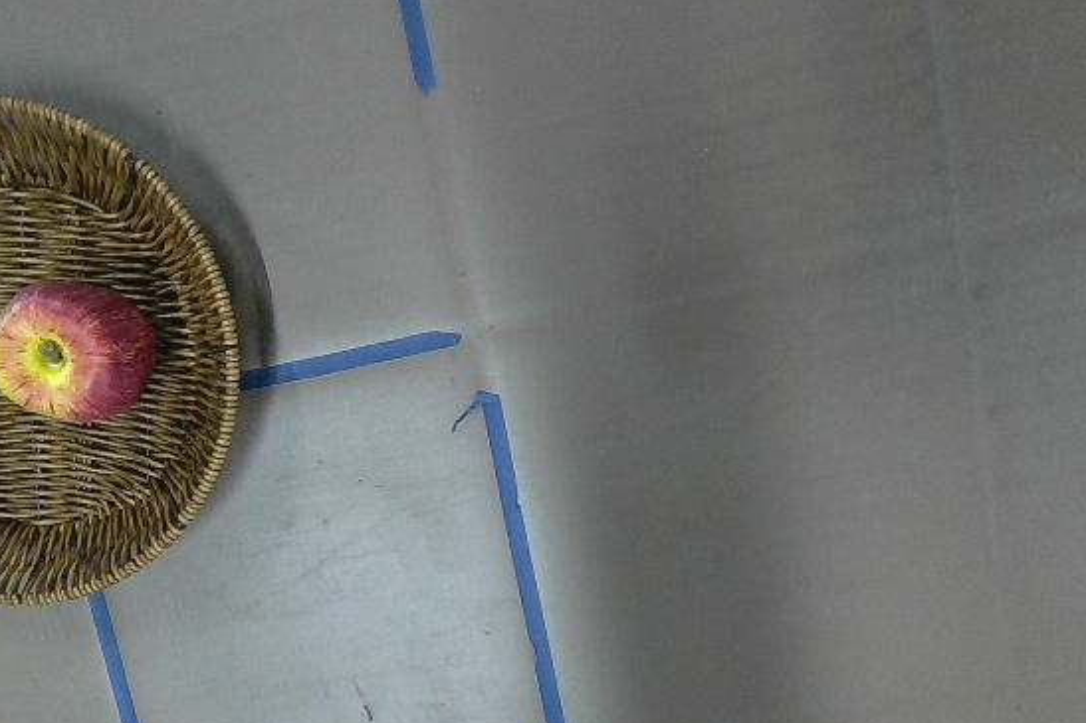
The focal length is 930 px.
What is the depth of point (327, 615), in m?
0.510
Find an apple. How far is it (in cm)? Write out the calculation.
Pixel: (68, 355)
Opposite edges: (54, 417), (87, 284)
Size in the image = sqrt((87 - 54)^2 + (417 - 284)^2) = 137 px
Real size: about 6.4 cm
Depth = focal length * real size / size in the image = 930 * 6.4 / 137 = 43.4 cm
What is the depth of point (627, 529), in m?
0.487
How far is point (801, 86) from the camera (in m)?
0.440
